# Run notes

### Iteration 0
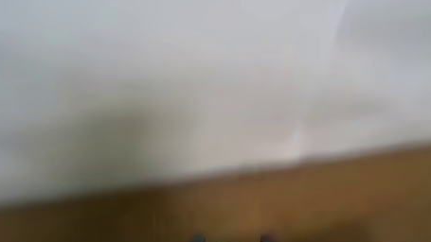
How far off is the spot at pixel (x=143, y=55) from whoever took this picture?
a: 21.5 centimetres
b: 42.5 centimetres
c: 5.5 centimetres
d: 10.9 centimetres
a
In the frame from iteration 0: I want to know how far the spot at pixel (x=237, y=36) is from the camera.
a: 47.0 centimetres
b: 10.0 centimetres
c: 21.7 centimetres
c
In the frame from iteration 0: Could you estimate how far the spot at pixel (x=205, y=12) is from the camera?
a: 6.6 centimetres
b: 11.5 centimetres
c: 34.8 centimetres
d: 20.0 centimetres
d

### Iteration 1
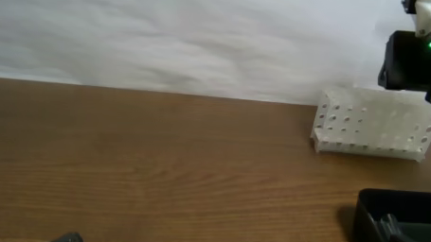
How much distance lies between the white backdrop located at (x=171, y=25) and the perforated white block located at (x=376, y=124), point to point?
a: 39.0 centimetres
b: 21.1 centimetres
a
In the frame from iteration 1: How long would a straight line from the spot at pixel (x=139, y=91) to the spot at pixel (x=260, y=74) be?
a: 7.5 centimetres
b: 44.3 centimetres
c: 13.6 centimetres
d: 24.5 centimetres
d

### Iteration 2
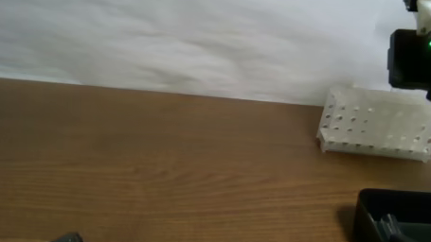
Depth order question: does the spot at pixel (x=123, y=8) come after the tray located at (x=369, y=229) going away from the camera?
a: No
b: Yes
b
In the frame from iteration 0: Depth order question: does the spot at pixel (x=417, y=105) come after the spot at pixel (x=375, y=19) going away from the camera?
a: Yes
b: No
a
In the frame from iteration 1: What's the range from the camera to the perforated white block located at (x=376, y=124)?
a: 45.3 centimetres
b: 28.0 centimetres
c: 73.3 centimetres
a

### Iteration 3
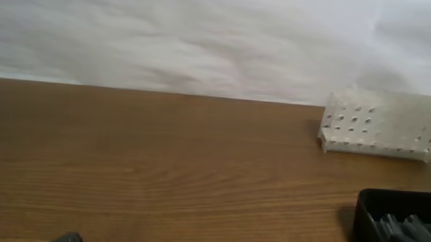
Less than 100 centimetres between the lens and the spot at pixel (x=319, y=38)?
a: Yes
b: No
a
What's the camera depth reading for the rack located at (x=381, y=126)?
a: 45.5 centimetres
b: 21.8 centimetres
a
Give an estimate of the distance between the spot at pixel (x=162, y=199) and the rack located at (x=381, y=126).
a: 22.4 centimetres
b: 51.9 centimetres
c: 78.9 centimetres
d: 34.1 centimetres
d

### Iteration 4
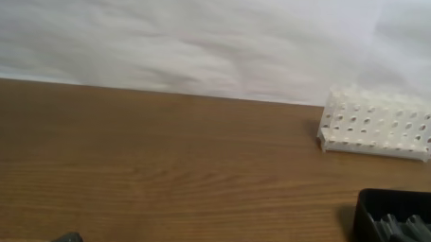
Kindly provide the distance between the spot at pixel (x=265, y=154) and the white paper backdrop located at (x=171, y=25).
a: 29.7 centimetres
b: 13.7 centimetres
a
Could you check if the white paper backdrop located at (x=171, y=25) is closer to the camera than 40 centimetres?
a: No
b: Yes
a
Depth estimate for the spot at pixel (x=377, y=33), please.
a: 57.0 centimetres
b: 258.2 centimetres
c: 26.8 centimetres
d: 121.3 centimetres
a

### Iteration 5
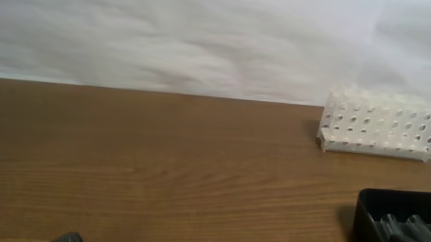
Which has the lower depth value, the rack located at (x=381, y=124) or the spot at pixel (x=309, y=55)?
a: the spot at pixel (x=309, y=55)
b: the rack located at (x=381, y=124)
b
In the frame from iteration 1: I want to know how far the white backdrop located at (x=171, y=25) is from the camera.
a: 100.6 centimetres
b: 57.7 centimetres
b
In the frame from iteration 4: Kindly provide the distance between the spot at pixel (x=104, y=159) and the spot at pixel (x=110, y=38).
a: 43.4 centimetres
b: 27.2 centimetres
b
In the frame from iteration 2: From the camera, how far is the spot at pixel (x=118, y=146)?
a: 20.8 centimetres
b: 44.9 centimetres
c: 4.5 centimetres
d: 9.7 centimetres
b
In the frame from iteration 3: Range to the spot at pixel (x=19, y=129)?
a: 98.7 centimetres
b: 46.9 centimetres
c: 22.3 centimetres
b
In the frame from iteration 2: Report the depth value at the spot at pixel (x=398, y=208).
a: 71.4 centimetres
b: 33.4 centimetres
b
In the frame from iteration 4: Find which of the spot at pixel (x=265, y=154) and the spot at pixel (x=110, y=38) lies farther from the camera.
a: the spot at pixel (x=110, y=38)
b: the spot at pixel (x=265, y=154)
a
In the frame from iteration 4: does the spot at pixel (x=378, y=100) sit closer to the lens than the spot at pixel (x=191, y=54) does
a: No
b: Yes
b
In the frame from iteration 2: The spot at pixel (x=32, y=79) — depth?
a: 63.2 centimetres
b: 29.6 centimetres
a
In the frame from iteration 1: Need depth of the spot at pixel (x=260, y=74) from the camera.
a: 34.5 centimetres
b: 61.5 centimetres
b
